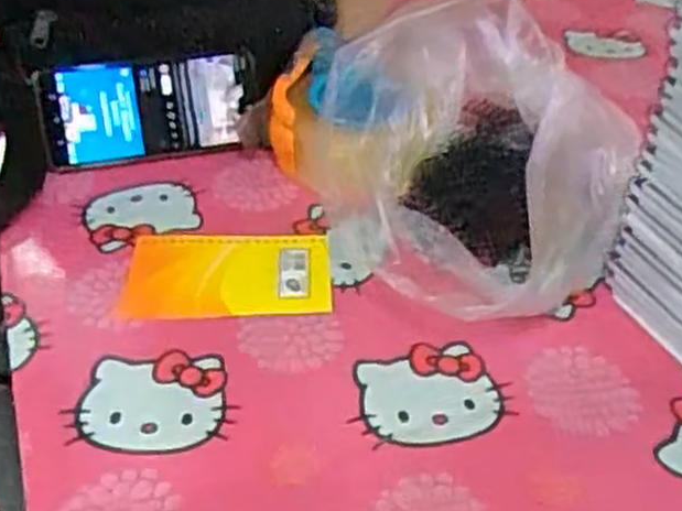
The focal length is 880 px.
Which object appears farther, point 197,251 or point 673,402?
point 197,251

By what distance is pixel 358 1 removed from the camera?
0.902 m

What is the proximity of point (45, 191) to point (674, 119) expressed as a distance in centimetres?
44.2

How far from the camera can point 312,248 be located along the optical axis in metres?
0.606

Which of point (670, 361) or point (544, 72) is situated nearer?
point (670, 361)

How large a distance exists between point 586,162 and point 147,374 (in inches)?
12.66

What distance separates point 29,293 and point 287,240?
0.559 feet

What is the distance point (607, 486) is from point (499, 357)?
0.101 metres

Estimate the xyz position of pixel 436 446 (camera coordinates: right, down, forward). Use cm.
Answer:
(5.1, 10.2, 47.3)

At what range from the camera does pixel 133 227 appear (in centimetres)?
62.2

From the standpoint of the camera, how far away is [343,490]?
0.451 metres

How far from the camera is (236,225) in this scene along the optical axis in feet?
2.091

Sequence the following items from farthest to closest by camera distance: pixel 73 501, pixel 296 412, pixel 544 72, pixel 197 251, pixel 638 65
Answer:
1. pixel 638 65
2. pixel 544 72
3. pixel 197 251
4. pixel 296 412
5. pixel 73 501

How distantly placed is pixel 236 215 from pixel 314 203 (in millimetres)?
58

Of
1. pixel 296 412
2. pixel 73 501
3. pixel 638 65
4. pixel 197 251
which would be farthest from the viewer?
pixel 638 65

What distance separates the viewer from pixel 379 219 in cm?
61.3

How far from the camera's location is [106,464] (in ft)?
1.530

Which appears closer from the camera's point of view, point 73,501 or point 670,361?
point 73,501

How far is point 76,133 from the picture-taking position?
2.196 ft

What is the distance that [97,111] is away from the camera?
665 mm

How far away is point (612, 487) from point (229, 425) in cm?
20.5

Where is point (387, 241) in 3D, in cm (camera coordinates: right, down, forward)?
(3.2, -1.0, 60.2)

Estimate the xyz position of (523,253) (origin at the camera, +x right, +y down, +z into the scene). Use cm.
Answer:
(12.7, -0.1, 60.4)
